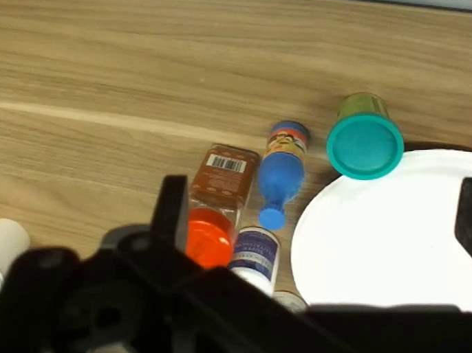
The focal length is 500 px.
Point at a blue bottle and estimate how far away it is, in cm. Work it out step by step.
Position in the image: (280, 174)
Edge pixels: (258, 173), (304, 178)
Span in the image = sqrt((304 - 258)**2 + (178 - 173)**2) = 46 px
Physical span ~ 3.2 cm
Distance from the camera = focal length * physical span / span in the image = 500 * 3.2 / 46 = 34.8 cm
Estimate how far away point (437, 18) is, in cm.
34.9
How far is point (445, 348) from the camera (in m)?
0.086
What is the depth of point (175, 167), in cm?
45.1
